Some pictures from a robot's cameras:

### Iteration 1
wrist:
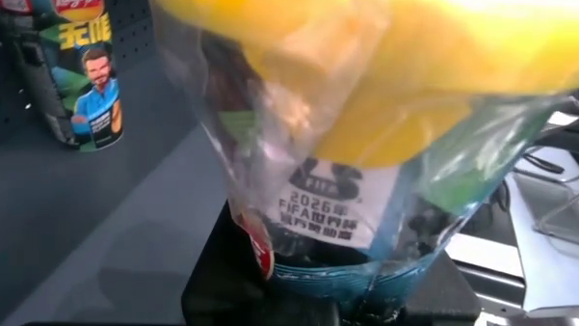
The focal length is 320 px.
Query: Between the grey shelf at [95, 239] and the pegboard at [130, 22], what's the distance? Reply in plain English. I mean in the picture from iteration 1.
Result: In the real scene, the grey shelf at [95, 239] and the pegboard at [130, 22] are separated by 32.8 centimeters, point to point.

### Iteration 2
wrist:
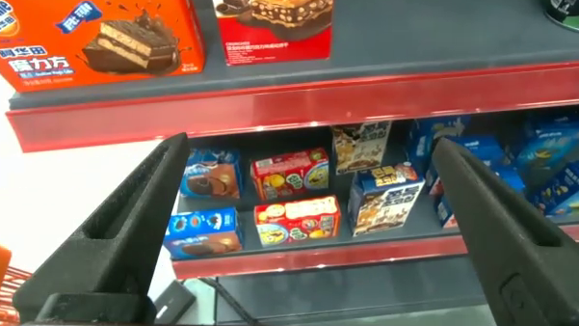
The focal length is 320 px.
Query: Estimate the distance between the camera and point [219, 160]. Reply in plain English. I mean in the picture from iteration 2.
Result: Point [219, 160] lies at roughly 59.9 centimeters from the camera.
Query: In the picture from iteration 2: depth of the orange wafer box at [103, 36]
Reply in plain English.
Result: The photo places the orange wafer box at [103, 36] at a depth of 25.1 centimeters.
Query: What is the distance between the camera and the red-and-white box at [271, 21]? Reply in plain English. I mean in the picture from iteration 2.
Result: In camera coordinates, the red-and-white box at [271, 21] has a depth of 25.7 centimeters.
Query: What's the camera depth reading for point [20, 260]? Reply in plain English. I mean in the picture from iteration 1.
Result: Seen from the camera, point [20, 260] lies at a depth of 25.2 centimeters.
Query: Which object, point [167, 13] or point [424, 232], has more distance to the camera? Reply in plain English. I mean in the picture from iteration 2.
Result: As for point [167, 13] and point [424, 232], the farther away is point [424, 232].
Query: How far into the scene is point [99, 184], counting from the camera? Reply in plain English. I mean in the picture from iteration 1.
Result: Seen from the camera, point [99, 184] lies at a depth of 31.9 centimeters.
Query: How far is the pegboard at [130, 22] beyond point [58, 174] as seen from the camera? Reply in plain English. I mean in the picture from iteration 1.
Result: The range offset of the pegboard at [130, 22] beyond point [58, 174] is 14.0 centimeters.
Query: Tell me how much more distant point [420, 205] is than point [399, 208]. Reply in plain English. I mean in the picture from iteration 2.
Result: Point [420, 205] sits deeper in the scene than point [399, 208], by 9.0 centimeters.
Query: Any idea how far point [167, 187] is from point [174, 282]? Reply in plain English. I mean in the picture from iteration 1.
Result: The real-world distance between point [167, 187] and point [174, 282] is approximately 10.8 centimeters.
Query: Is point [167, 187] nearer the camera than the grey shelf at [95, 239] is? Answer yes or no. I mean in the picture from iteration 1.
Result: No.
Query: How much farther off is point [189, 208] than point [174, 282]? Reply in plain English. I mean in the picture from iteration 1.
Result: The range offset of point [189, 208] beyond point [174, 282] is 5.7 centimeters.
